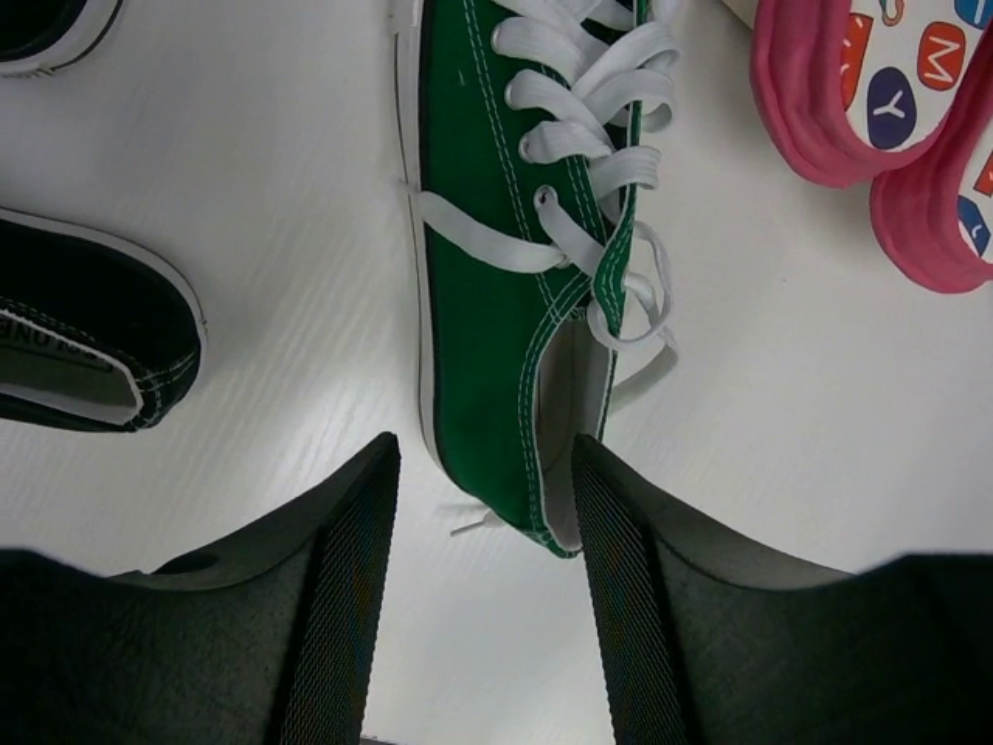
What's the left-right separation from the fingertips to the green sneaker located at (529, 100)?

Maybe 14 millimetres right.

The distance from the gripper fingertips to the black sneaker located at (101, 322) is what?

The black sneaker located at (101, 322) is 111 millimetres away.

The green sneaker located at (529, 100): how far in front of the fingers, along the direction the hand points?

99 millimetres or so.

